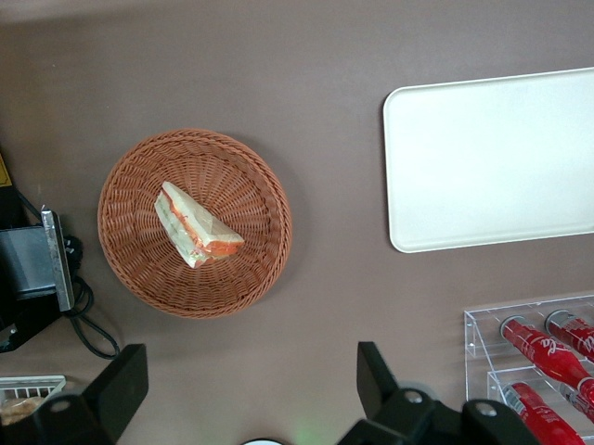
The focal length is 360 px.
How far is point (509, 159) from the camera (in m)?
0.581
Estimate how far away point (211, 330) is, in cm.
64.1
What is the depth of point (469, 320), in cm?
64.6
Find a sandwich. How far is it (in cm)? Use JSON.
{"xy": [195, 227], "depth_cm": 48.5}
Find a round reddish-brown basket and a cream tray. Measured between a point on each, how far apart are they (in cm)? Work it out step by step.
Round reddish-brown basket: pixel (125, 269), depth ≈ 56.0 cm
Cream tray: pixel (492, 158), depth ≈ 58.0 cm
Difference in the image plane ≈ 61.0 cm
Depth difference = 58.0 - 56.0 = 2.0 cm
Total distance = sqrt(difference in the image plane^2 + depth difference^2) = sqrt(61.0^2 + 2.0^2) = 61.0 cm
